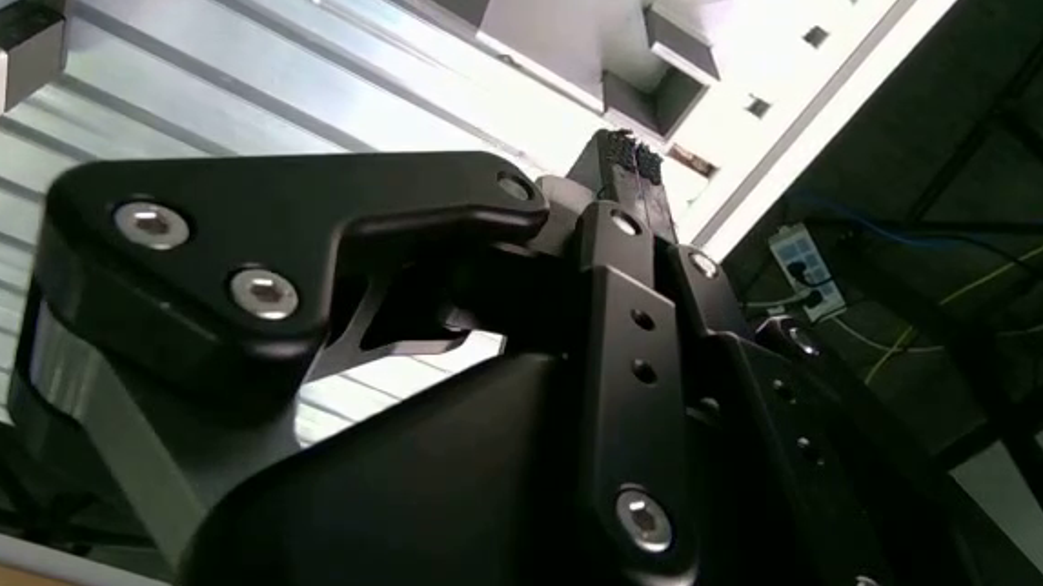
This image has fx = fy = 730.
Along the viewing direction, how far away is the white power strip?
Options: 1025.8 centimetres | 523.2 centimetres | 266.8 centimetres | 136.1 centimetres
136.1 centimetres
